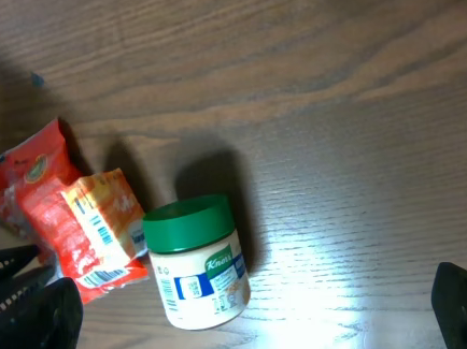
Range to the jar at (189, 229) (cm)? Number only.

23.1

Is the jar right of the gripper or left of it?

left

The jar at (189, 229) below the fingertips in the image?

no

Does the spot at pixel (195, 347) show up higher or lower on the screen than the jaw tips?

lower

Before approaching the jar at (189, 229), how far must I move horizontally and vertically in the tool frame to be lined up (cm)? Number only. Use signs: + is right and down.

[-3.9, 5.8]

